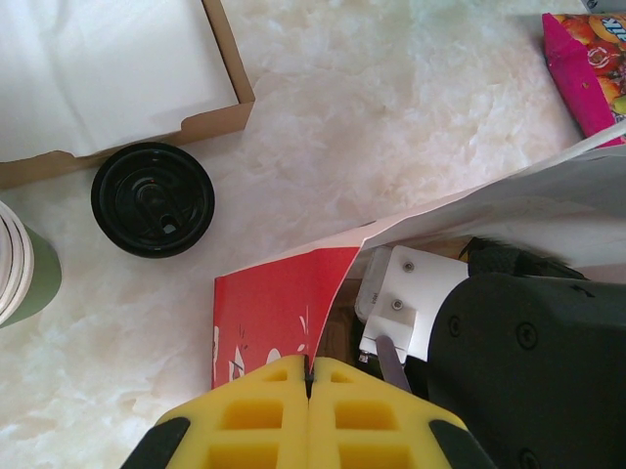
- How far does the hand need to go straight ahead to be even with the black lid, in mm? No need to be exact.
- Approximately 224 mm.
- How far does the hand need to go straight ahead to be even with the cardboard box at (216, 122), in mm? No need to be exact.
- Approximately 260 mm.
- Tell me whether the black lid is left or right of the end effector.
- Left.
- Determine the lateral and vertical displacement of the end effector required to align it with the cardboard box at (216, 122) in the gripper's own frame. Use mm. No need to be exact.
- Left 78 mm, then up 18 mm.
